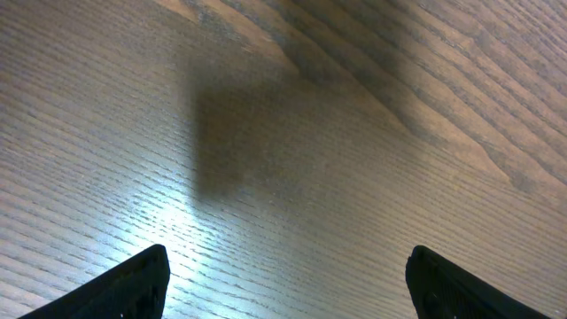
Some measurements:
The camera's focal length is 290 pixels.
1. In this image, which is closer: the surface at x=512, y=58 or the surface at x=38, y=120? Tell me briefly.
Closer: the surface at x=38, y=120
